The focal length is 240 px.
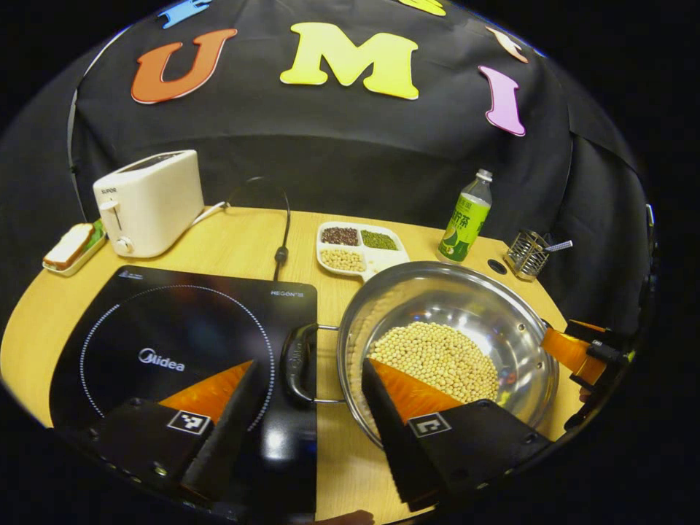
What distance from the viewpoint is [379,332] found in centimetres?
21.7

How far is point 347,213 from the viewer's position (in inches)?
24.04

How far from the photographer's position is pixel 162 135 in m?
0.35

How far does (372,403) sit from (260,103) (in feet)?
2.04

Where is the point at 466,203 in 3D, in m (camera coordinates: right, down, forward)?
(0.189, -0.107, 0.331)

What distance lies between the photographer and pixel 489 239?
54.9 cm

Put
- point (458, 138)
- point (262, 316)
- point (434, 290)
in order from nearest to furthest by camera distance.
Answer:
point (262, 316)
point (434, 290)
point (458, 138)

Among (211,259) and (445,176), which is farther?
(445,176)

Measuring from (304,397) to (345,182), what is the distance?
0.55 metres

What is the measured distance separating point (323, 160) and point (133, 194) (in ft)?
1.41

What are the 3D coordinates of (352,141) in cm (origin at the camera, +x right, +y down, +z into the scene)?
(1.5, -33.1, 49.7)

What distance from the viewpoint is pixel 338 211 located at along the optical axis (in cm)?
60.4

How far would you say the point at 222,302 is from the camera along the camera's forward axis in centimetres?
19.1

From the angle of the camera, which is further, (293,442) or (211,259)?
(211,259)

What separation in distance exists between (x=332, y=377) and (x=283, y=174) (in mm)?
512

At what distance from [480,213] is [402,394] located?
0.33 meters

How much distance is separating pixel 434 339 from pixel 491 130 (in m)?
0.64

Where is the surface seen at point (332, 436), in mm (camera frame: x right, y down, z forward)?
(-7, 153, 133)

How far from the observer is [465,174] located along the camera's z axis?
545 millimetres

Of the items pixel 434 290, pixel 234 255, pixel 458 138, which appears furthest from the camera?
pixel 458 138

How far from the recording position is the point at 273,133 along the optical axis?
0.45 metres

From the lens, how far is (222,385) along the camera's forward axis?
0.317 feet

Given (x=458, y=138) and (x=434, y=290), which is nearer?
(x=434, y=290)
